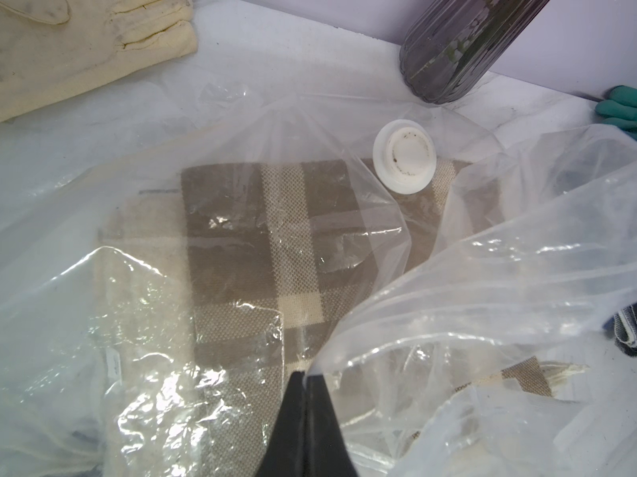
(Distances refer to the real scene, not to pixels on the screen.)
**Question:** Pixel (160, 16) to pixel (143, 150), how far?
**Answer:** ~0.131 m

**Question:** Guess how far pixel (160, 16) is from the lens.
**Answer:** ~0.259 m

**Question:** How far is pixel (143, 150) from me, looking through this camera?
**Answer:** ~0.248 m

